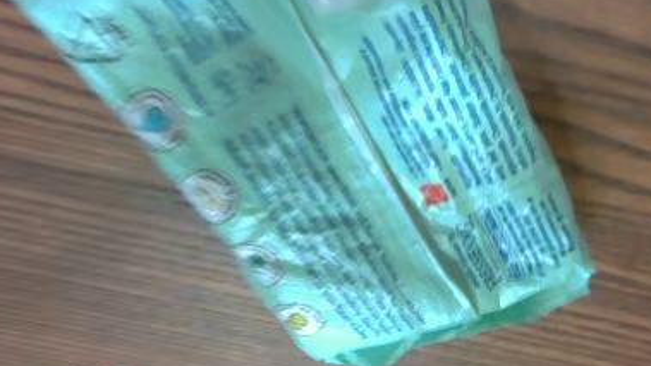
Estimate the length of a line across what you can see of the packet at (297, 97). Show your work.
Actual span ≈ 7.1 cm
Edges: (151, 157), (493, 17)
Span in the image = √((493 − 151)² + (157 − 17)²) = 370 px
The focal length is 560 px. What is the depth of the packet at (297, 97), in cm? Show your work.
Distance from the camera = focal length × actual span ÷ span in the image = 560 × 7.1 ÷ 370 = 10.7 cm
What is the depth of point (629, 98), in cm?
12.7
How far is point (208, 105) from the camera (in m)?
0.11
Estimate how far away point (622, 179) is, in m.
0.14
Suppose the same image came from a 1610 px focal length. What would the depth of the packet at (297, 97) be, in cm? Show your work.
Distance from the camera = focal length × actual span ÷ span in the image = 1610 × 7.1 ÷ 370 = 30.9 cm
